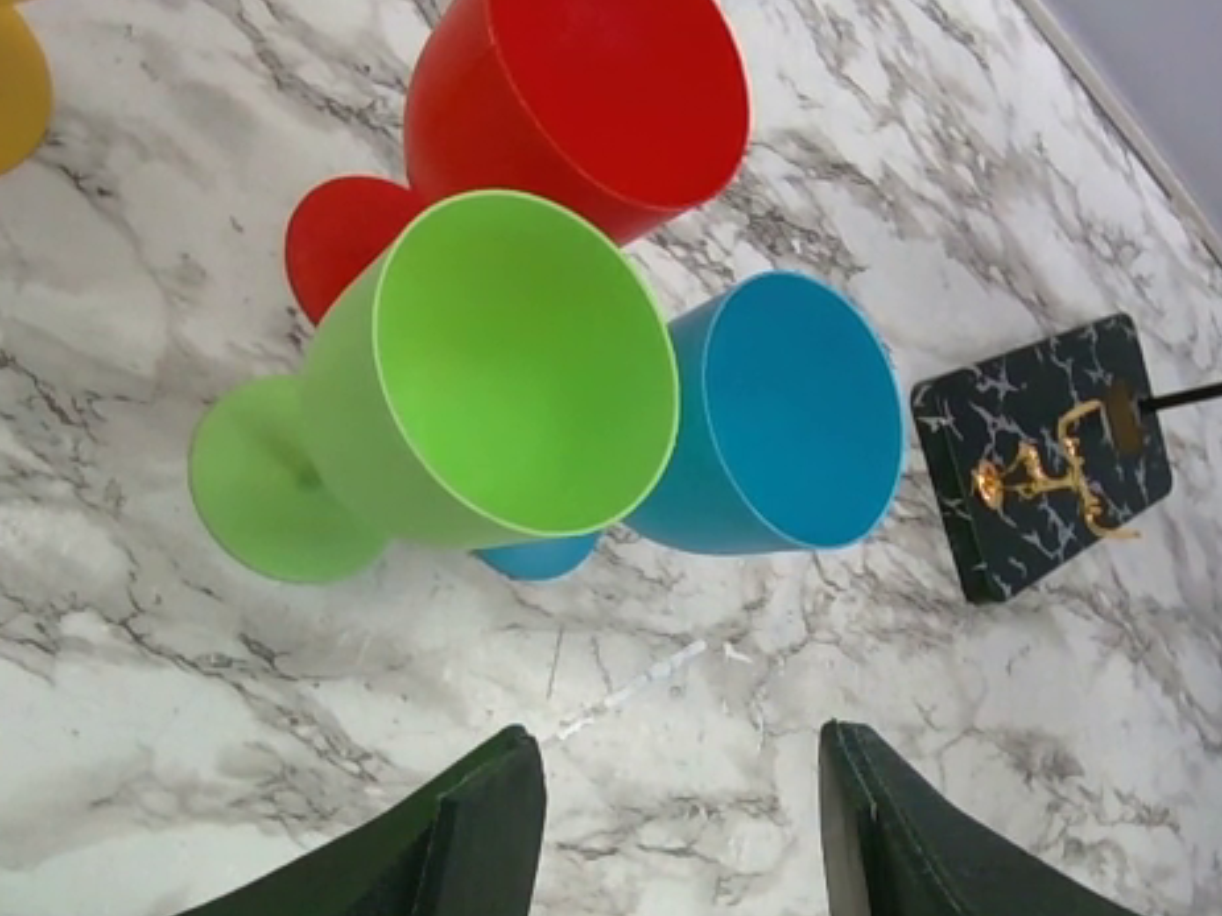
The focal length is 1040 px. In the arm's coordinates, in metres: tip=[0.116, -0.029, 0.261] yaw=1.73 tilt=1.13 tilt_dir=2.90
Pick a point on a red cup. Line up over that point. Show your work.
Red cup: at (589, 88)
Where the gripper would land: (217, 737)
Offset right in the picture ≈ 0.064 m
Offset up in the picture ≈ 0.195 m
Picture right, in the arm's axes = (cos(yaw), sin(yaw)) = (cos(1.73), sin(1.73)) = (-0.159, 0.987)
Picture up, in the arm's axes = (-sin(yaw), cos(yaw)) = (-0.987, -0.159)
Move = offset right × picture right + offset up × picture up = 0.064 × (-0.159, 0.987) + 0.195 × (-0.987, -0.159) = (-0.203, 0.032) m
Target = tip + move = (0.116, -0.029) + (-0.203, 0.032) = (-0.087, 0.003) m
Length of the move = √((-0.203)² + 0.032²) = 0.206 m
Already lined up (within 0.02 m)? 0.206 ≥ 0.02, so no
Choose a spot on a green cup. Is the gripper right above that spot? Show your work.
Green cup: at (484, 402)
Where the gripper would land: (217, 737)
Offset right in the picture ≈ 0.045 m
Offset up in the picture ≈ 0.100 m
Picture right, in the arm's axes = (cos(yaw), sin(yaw)) = (cos(1.73), sin(1.73)) = (-0.159, 0.987)
Picture up, in the arm's axes = (-sin(yaw), cos(yaw)) = (-0.987, -0.159)
Move = offset right × picture right + offset up × picture up = 0.045 × (-0.159, 0.987) + 0.100 × (-0.987, -0.159) = (-0.106, 0.029) m
Target = tip + move = (0.116, -0.029) + (-0.106, 0.029) = (0.010, 0.000) m
Length of the move = √((-0.106)² + 0.029²) = 0.110 m
Lined up (within 0.02 m)? 0.110 ≥ 0.02, so no
